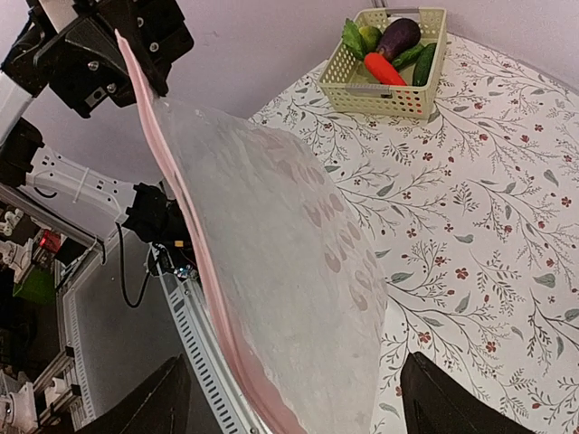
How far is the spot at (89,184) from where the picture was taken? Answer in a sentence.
In this image, the depth of the spot at (89,184) is roughly 0.430m.
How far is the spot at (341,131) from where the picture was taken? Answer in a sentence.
In this image, the depth of the spot at (341,131) is roughly 0.560m.
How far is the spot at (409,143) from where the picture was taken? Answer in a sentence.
In this image, the depth of the spot at (409,143) is roughly 0.484m.
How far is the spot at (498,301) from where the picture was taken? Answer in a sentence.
In this image, the depth of the spot at (498,301) is roughly 0.318m.
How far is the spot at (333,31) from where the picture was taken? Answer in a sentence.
In this image, the depth of the spot at (333,31) is roughly 0.711m.
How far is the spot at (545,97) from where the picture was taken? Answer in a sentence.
In this image, the depth of the spot at (545,97) is roughly 0.397m.
